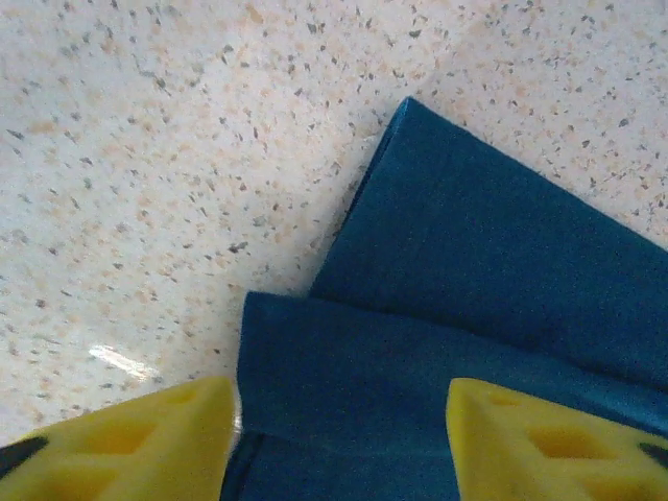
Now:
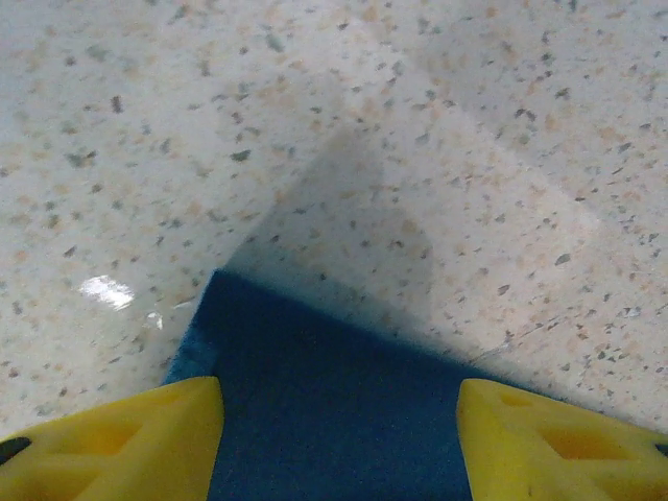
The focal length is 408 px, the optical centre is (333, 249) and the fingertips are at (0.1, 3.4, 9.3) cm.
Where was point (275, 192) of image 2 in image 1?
[435, 59]
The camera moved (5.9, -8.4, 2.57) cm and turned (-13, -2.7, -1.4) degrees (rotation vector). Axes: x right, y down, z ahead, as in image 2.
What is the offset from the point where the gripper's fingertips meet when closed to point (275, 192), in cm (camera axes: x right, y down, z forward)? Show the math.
In image 1: (435, 59)
Lens distortion: small
With the camera's turn undone = (435, 59) rotated by (13, 2.7, 1.4) degrees = (480, -70)
Shift in y = -70 - 192 = -262 px
Pixels from centre = -70 - 249 = -319 px
Depth = (focal length * move down - pixels from centre * move ahead) / shift = (408 * (-8.4) - (-319) * 2.57) / (-262) = (-3427.2 - (-819.83)) / (-262) = -2607.37 / (-262) = 10.0 cm
Right of the camera = (x - centre x) * depth / focal length = (275 - 333) * 10.0 / 408 = -1.4 cm
Down from the camera = (y - centre y) * depth / focal length = (192 - 249) * 10.0 / 408 = -1.4 cm
Offset = (right, down, depth) - fingertips = (-1.4, -1.4, 10.0) - (0.1, 3.4, 9.3) = (-1.5, -4.8, 0.7) cm
If I closed now, would that point be between the fingertips? no
